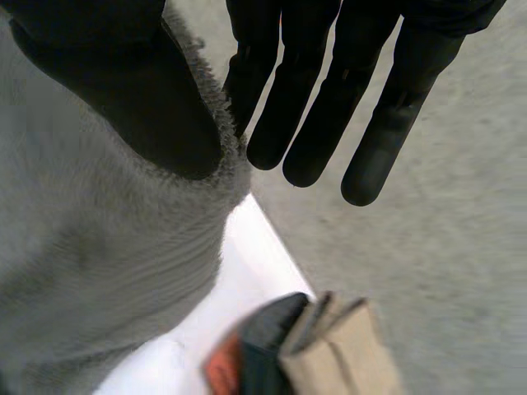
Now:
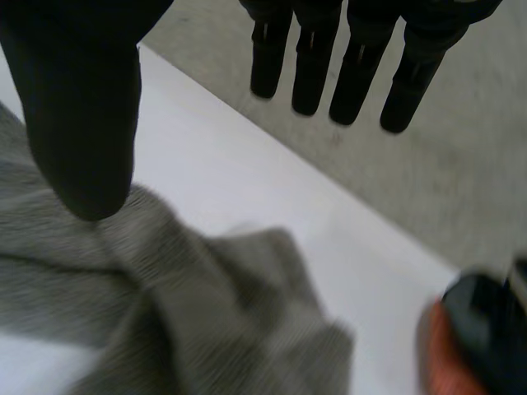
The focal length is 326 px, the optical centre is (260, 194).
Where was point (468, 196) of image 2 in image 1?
[343, 237]
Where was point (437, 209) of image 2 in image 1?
[317, 239]
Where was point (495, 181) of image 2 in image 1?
[366, 233]
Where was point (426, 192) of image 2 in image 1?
[313, 221]
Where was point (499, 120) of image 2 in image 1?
[385, 186]
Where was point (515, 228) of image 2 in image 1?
[367, 275]
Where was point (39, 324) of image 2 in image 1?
out of view
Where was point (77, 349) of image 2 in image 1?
out of view
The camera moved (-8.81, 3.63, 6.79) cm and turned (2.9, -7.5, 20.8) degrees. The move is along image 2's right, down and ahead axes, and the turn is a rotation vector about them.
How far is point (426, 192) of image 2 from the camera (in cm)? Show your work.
In image 1: (313, 221)
Lens distortion: small
Corrected for the turn = (313, 221) rotated by (-2.9, 7.5, -20.8) degrees = (367, 209)
Shift in x = 367 − 426 = -59 px
Pixels from centre = 367 − 260 = 107 px
Depth = (focal length × move right − pixels from centre × move ahead) ÷ shift = (326 × (-8.81) − 107 × 6.79) ÷ (-59) = (-2872.06 − 726.53) ÷ (-59) = -3598.59 ÷ (-59) = 61.0 cm
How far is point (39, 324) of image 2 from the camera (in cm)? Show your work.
In image 1: out of view, so can't triangulate
Depth by eye ≈ 18.8 cm
